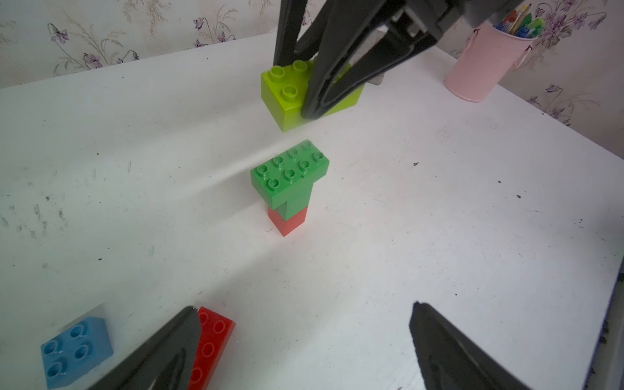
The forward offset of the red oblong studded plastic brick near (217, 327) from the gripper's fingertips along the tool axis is 5.7 centimeters.
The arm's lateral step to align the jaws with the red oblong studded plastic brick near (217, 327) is 7.8 centimeters left.
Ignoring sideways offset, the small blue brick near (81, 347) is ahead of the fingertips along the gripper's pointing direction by 3.7 centimeters.
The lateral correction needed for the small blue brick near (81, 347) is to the left.
